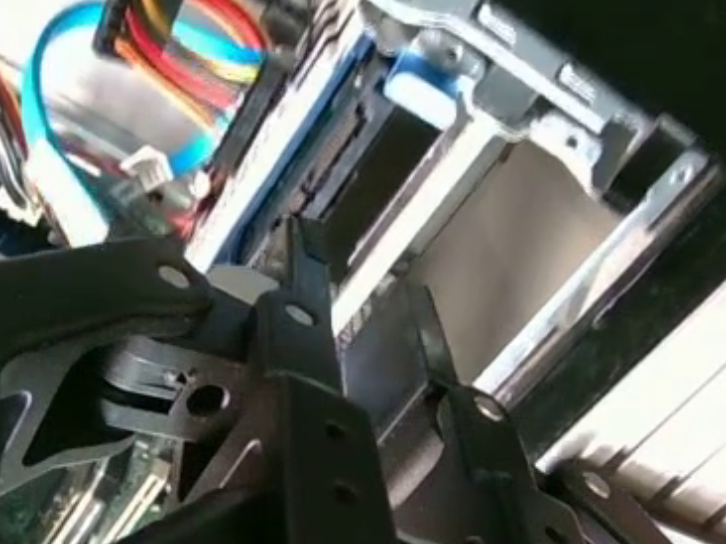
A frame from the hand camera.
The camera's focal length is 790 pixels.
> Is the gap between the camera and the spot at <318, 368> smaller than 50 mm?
no
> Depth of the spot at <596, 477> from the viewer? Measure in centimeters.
roughly 12.0 cm
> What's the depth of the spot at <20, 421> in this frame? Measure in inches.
roughly 3.4 in
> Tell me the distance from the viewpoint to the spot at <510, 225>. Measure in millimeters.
roughly 298 mm
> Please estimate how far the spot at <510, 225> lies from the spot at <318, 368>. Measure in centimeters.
roughly 20.1 cm
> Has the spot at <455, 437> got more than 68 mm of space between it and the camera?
yes
